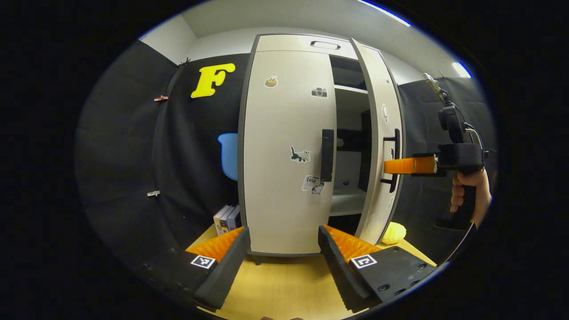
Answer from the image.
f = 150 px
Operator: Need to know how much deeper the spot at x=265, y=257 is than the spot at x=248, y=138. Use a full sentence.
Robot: Along the depth axis, the spot at x=265, y=257 lies beyond the spot at x=248, y=138 by 0.15 meters.
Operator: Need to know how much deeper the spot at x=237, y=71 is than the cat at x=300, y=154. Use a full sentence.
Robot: Along the depth axis, the spot at x=237, y=71 lies beyond the cat at x=300, y=154 by 0.35 meters.
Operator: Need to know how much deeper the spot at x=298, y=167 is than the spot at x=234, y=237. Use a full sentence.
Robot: Along the depth axis, the spot at x=298, y=167 lies beyond the spot at x=234, y=237 by 0.26 meters.
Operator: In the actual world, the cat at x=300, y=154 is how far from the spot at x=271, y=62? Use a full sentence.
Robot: A straight line from the cat at x=300, y=154 to the spot at x=271, y=62 would be 0.35 meters long.
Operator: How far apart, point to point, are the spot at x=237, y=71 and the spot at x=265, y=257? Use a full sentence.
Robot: Going straight from the spot at x=237, y=71 to the spot at x=265, y=257 covers 1.22 meters.
